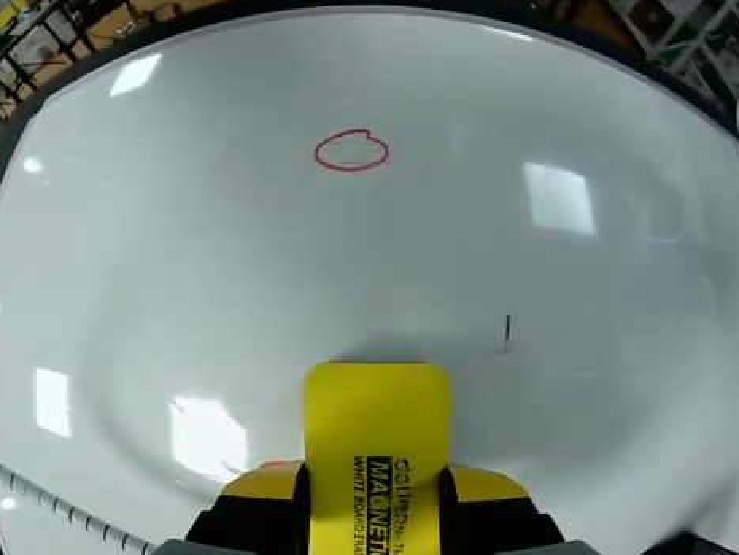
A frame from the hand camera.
how far apart the short dark tick near (507, 329) and the surface at (347, 183)
Round it. Use a full sentence.
Answer: The short dark tick near (507, 329) and the surface at (347, 183) sit about 10 cm from each other.
Which of the eraser near (375, 458) or the short dark tick near (507, 329) is the shorter distance from the camera? Use a full sentence.
Answer: Of the eraser near (375, 458) and the short dark tick near (507, 329), the lower depth value goes to the eraser.
Along the viewing direction, how far away is the whiteboard near (145, 252)? Round it. Use a full sentence.
Answer: In this image, the depth of the whiteboard near (145, 252) is roughly 15 cm.
Work out how far the surface at (294, 275) is from the camera's viewpoint. Round it. Use a full sentence.
Answer: The z-distance from the camera to the surface at (294, 275) is 14 cm.
Work out how far the eraser near (375, 458) is from the surface at (332, 151). Round it. Use a full sentence.
Answer: The vector from the eraser near (375, 458) to the surface at (332, 151) has a length of 14 cm.
What's the camera's distance to the surface at (345, 232)? Round it. Use a full sentence.
Answer: The z-distance from the camera to the surface at (345, 232) is 15 cm.
Okay, the surface at (347, 183) versus the surface at (313, 40): which one's closer to the camera? Use a full sentence.
Answer: Of the surface at (347, 183) and the surface at (313, 40), the camera is closer to the surface at (347, 183).
I wonder if the surface at (560, 387) is further away from the camera than the surface at (332, 151).
Answer: no
